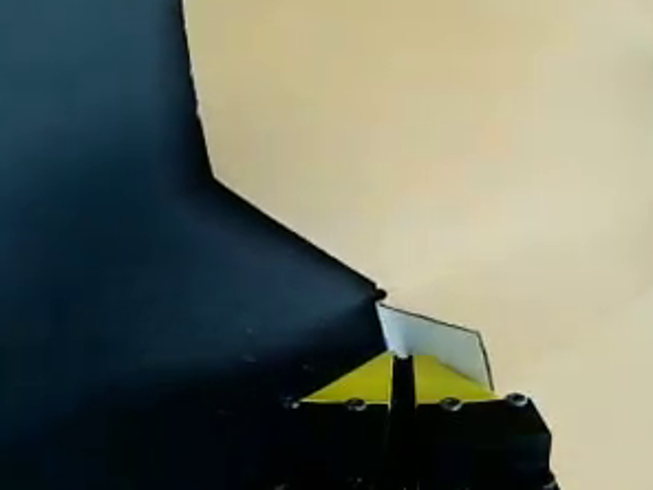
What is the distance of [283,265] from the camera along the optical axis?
12.5 cm

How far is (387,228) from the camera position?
13.0cm

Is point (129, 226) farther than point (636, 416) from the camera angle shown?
No

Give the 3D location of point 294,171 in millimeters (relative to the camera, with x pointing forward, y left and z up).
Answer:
(125, 9, 20)

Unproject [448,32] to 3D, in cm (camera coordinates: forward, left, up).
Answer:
(14.4, -4.1, 7.3)

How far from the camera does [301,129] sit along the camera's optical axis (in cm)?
12.7

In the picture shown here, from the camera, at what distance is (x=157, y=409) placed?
0.113 m

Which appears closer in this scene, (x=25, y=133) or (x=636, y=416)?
(x=25, y=133)

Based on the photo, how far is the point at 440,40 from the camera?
143 millimetres

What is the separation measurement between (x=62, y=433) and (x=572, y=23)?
0.236 meters

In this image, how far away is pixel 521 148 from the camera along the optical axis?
0.478ft

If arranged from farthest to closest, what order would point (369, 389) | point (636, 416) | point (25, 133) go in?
point (636, 416) → point (25, 133) → point (369, 389)

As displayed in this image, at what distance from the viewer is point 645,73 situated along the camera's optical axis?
0.559 ft

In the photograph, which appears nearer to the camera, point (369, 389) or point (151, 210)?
point (369, 389)

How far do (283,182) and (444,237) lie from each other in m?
0.050

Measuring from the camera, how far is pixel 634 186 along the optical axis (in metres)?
0.159

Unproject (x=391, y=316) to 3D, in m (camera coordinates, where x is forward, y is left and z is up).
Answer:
(0.125, -0.017, -0.020)

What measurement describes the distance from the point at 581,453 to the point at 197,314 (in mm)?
138

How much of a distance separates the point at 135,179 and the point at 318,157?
0.051 meters

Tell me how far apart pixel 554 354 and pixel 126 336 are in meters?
0.131

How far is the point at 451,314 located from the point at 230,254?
0.213 ft

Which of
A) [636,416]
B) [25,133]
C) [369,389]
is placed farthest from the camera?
[636,416]

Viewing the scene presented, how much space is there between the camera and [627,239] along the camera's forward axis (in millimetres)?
155
